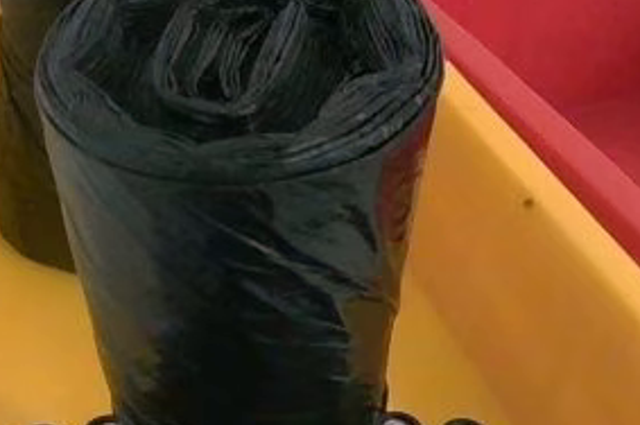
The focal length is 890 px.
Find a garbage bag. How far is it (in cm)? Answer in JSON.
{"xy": [243, 188], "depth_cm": 8.7}
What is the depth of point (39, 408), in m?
0.260
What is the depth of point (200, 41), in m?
0.112
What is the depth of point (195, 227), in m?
0.092
